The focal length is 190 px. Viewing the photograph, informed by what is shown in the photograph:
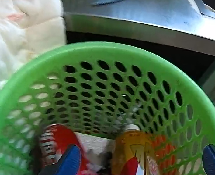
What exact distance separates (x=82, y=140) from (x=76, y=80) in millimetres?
103

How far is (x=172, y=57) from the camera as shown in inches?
11.29

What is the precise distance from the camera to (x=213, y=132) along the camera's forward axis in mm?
190

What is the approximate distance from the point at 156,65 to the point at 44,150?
186mm

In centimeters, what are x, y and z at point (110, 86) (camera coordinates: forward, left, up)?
(28.3, -0.5, 0.2)

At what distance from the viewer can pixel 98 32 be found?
0.247 metres

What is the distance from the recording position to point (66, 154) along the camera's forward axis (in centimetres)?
10.4

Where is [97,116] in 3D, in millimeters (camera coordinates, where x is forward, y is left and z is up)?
(343, 20, -53)

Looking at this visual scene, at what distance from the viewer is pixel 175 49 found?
0.885ft

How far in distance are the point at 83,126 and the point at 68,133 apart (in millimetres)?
103

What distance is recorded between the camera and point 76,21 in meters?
0.235

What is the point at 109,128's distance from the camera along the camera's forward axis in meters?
0.372

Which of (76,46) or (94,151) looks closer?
(76,46)

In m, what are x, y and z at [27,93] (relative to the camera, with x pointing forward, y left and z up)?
(0.214, 0.098, -0.006)

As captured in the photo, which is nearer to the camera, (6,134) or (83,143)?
(6,134)

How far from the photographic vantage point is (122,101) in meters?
0.305

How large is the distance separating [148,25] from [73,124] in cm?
22.0

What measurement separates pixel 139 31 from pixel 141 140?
0.508ft

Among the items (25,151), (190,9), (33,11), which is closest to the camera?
(33,11)

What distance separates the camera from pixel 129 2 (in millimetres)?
262

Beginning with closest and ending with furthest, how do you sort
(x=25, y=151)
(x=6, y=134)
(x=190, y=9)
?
(x=6, y=134), (x=25, y=151), (x=190, y=9)

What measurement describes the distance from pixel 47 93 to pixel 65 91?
0.029 meters

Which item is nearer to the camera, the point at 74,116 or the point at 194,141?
the point at 194,141
